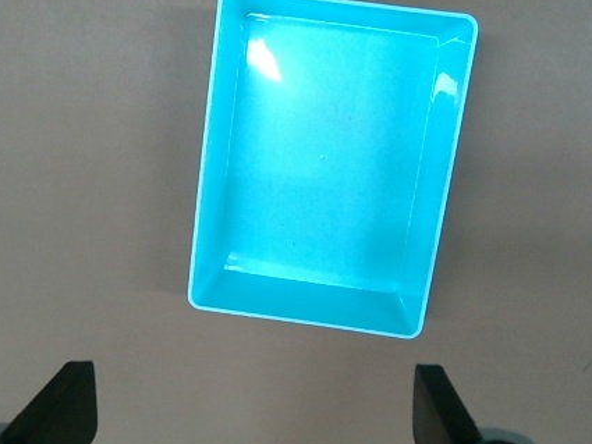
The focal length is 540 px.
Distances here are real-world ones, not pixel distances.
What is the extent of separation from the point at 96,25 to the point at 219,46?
0.596ft

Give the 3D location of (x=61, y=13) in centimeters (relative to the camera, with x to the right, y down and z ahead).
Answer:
(-26.3, -23.5, 58.7)

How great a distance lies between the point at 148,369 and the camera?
2.253 feet

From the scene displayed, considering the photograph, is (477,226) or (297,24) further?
(477,226)

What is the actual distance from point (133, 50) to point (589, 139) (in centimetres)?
52.6

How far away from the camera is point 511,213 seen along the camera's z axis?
628 mm

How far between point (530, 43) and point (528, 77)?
0.036m

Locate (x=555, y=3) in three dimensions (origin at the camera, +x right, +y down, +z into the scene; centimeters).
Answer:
(28.1, -23.7, 57.3)

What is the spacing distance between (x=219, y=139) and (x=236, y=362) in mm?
285

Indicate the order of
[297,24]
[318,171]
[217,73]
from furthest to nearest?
[318,171]
[297,24]
[217,73]

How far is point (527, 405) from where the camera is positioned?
0.685 metres

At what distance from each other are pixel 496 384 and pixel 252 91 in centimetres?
46.4

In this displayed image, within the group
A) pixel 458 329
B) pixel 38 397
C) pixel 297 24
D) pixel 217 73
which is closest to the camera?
pixel 38 397

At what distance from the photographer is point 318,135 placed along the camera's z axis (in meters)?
0.613

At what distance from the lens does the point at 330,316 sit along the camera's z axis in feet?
1.893

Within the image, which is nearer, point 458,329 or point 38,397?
point 38,397

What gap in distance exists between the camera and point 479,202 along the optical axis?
62.6 cm

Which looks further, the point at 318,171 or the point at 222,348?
the point at 222,348

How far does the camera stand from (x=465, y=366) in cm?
67.5

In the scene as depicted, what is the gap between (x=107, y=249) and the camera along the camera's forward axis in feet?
2.137

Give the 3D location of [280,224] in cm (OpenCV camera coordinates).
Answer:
(-1.8, 0.3, 63.8)

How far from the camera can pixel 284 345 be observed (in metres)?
0.674

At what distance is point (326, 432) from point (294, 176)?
1.087 ft
